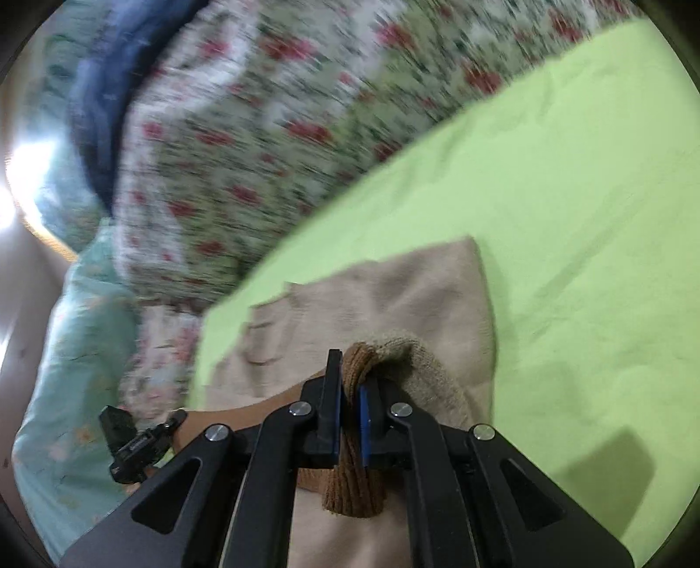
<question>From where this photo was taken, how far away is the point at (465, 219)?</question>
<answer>Looks like 17.7 cm.</answer>
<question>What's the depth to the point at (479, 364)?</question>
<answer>Close to 12.6 cm.</answer>
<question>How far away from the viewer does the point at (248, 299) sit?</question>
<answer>I'd say 44.1 cm.</answer>
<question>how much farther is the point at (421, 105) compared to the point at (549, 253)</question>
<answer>My estimate is 10.8 cm.</answer>
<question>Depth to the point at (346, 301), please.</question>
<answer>It's 23.1 cm away.</answer>
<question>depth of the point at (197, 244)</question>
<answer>It's 41.8 cm away.</answer>
